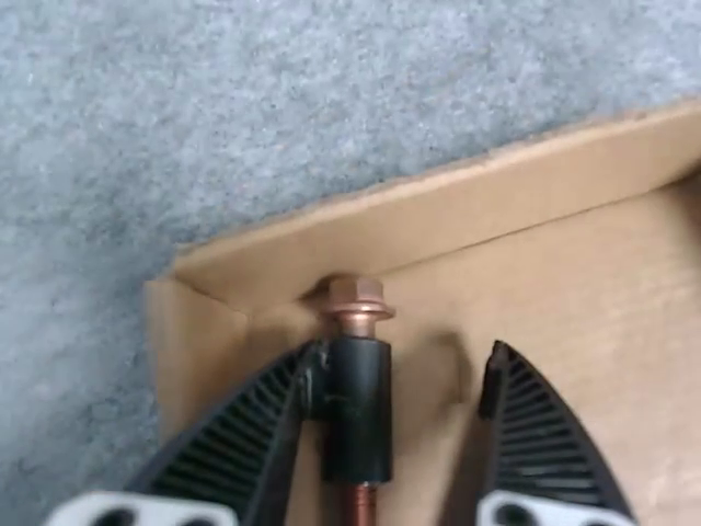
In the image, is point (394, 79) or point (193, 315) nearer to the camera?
point (193, 315)

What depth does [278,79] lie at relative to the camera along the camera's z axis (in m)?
0.17

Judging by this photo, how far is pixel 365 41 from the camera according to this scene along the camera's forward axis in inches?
6.64

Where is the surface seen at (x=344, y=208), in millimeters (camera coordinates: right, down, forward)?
(-4, -12, 108)

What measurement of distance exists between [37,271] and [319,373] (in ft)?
0.34

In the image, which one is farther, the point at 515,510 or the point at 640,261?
the point at 640,261

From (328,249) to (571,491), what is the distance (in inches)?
2.74

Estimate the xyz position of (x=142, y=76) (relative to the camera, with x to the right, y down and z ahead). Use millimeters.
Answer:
(-77, -66, 174)

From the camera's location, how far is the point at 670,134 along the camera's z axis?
4.46 inches

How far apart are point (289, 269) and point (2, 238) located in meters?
0.11

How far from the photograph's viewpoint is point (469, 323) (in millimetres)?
135

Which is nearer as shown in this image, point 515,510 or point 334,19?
point 515,510

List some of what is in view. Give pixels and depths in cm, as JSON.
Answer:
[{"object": "box", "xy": [438, 209], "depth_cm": 11.6}, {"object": "sleeved bolt", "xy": [356, 407], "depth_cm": 11.4}]

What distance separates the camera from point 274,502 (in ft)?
0.29

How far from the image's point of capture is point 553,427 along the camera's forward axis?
0.09 m

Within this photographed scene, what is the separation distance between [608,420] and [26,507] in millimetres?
157

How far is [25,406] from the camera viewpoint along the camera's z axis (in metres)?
0.14

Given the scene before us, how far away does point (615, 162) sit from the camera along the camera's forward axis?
4.67 inches
